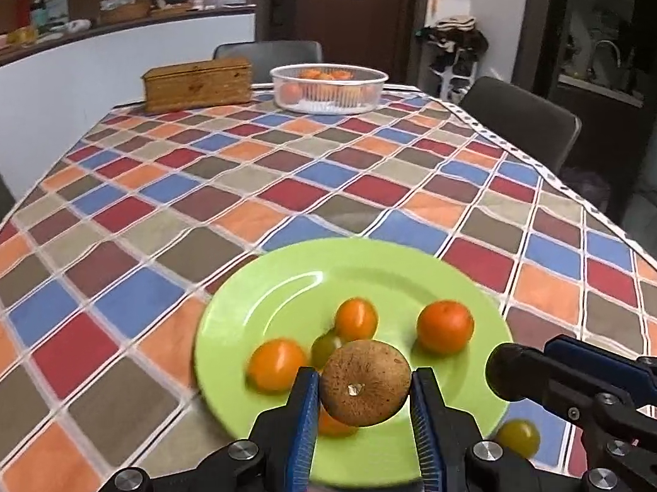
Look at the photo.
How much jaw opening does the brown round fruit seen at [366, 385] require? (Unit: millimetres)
26 millimeters.
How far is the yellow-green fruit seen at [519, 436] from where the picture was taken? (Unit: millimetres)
203 millimeters.
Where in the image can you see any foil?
Foil not found.
